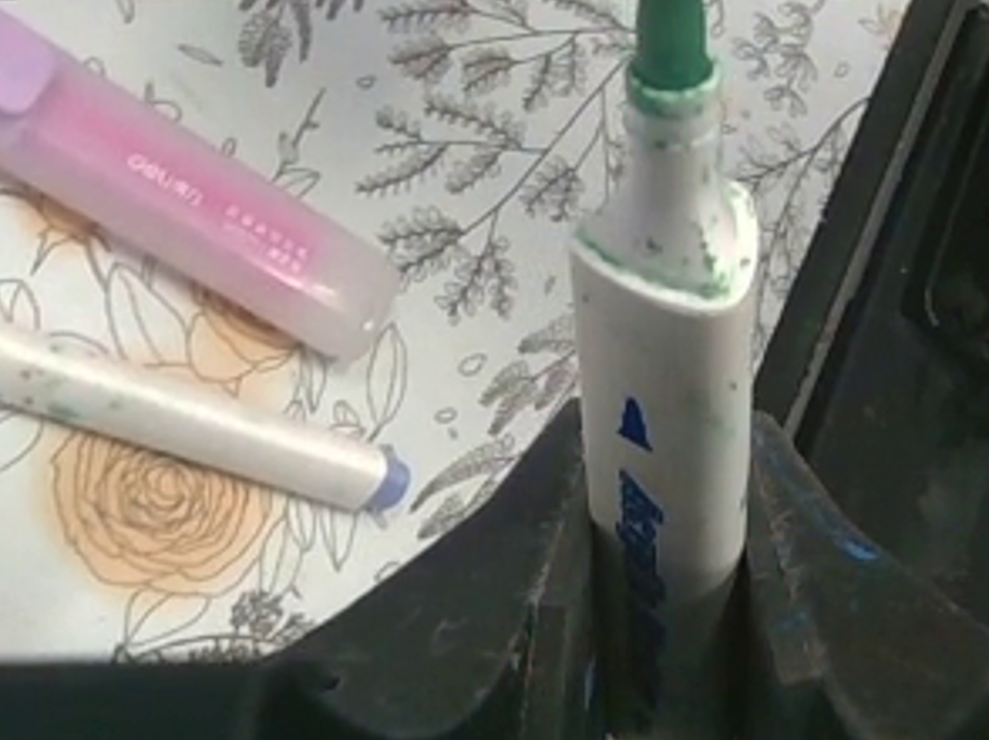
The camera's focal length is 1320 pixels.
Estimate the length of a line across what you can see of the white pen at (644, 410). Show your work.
True span ≈ 1.2 cm
Endpoints: (583, 410), (748, 410)
Apparent span = 748 - 583 = 165 px
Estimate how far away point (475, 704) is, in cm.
6.6
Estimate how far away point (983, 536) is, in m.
0.382
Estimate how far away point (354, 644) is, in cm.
8.1
